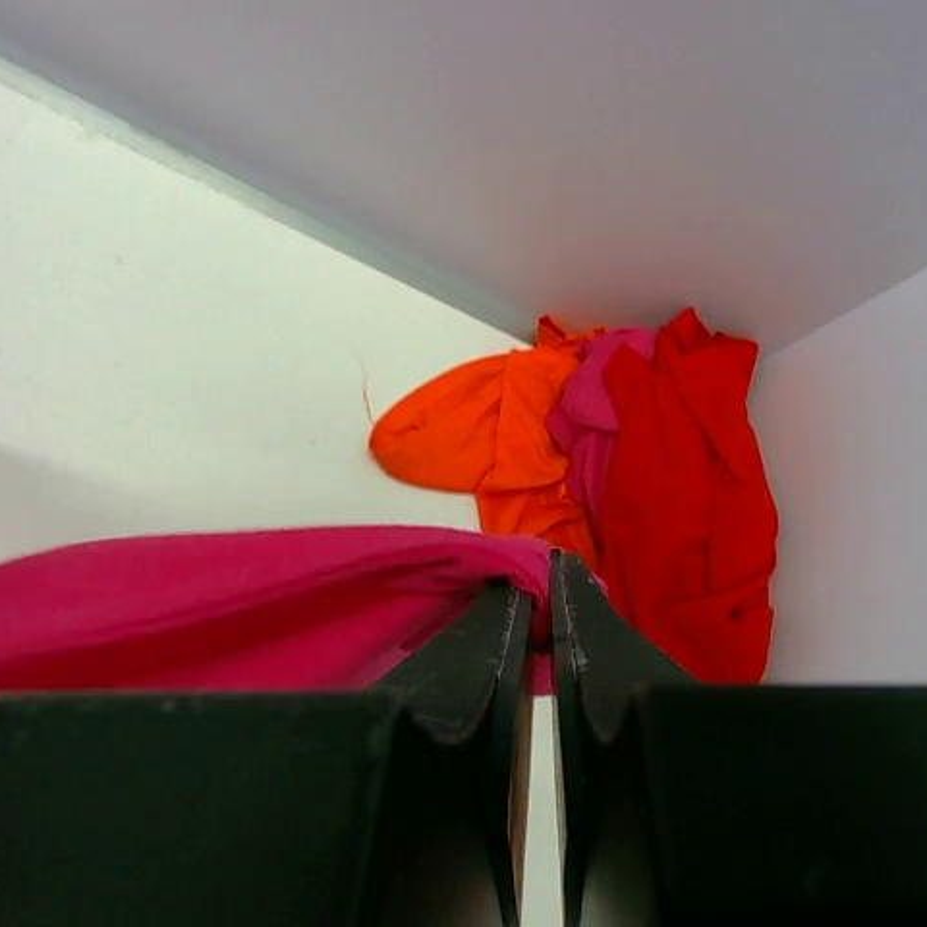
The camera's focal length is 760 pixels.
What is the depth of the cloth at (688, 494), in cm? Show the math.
Real size ≈ 12.6 cm
Edge pixels: (605, 490), (771, 499)
Size in pixels = √((771 − 605)² + (499 − 490)²) = 166 px
Distance from the camera = focal length × real size ÷ size in pixels = 760 × 12.6 ÷ 166 = 57.7 cm
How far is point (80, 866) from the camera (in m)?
0.03
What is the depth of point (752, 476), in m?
0.58
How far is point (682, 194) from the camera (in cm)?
55.0
